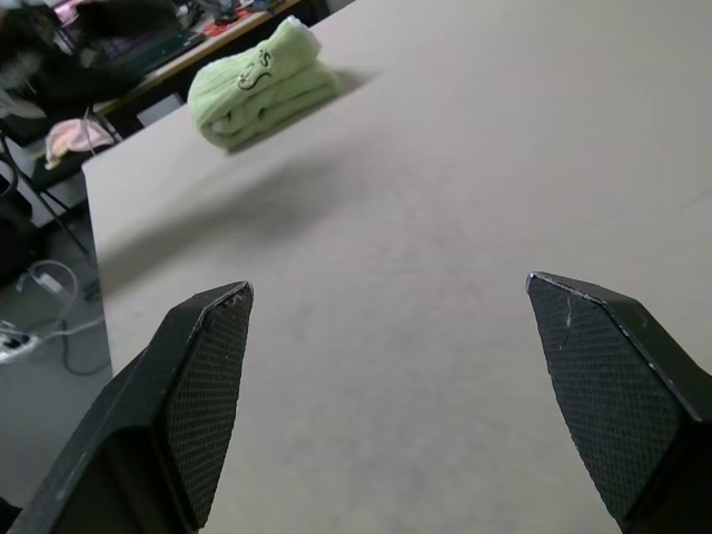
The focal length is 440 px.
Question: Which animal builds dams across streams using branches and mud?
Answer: The beaver builds dams from branches and mud.

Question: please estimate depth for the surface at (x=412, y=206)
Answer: 26.5 centimeters from the camera.

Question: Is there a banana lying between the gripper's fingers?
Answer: No, there isn't.

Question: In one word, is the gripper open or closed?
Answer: Open

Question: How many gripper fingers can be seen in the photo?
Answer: Two fingers.

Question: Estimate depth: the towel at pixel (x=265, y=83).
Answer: It's about 43.1 centimeters away.

